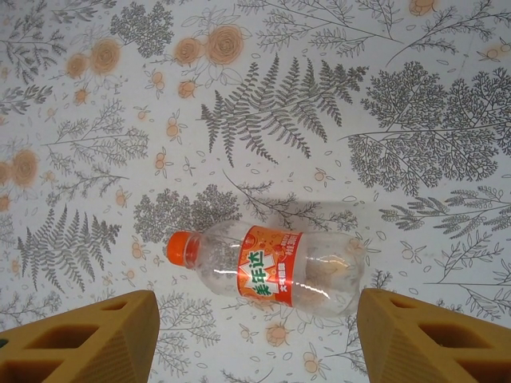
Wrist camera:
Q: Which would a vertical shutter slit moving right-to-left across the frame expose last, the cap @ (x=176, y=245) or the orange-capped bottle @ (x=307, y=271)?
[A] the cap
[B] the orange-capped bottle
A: A
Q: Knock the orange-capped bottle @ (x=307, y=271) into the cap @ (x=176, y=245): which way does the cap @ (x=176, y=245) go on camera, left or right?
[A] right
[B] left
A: B
